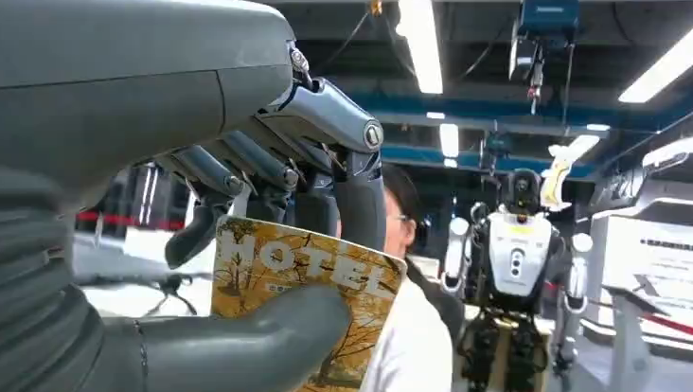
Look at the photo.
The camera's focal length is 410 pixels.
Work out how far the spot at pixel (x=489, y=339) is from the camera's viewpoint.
About 2.20 metres.

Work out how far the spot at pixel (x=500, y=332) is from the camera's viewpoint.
About 2.17 metres.

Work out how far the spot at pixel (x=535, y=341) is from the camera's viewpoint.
About 2.11 metres.

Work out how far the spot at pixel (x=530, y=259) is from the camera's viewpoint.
About 1.99 metres.

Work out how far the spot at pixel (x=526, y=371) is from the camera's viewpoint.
About 2.14 metres.

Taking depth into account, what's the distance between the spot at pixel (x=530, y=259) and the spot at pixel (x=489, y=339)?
About 0.53 metres.

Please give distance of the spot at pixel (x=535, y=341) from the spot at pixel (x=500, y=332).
About 0.17 metres.

